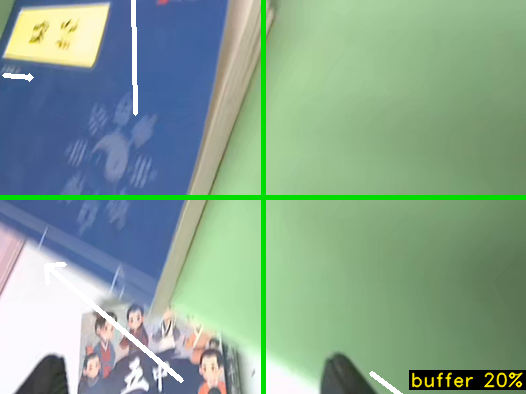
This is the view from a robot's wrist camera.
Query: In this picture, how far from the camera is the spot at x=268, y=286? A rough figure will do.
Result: Roughly 16 cm.
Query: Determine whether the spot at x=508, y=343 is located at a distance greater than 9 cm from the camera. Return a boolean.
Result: True
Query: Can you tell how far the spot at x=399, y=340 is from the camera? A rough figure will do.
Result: That's 14 cm.
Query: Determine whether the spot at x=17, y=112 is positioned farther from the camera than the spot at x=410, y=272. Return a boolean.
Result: True
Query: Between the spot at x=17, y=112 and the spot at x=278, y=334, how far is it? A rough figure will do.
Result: Roughly 18 cm.
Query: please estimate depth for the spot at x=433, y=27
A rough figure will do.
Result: Depth: 17 cm.
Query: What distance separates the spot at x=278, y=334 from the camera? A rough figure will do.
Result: 15 cm.
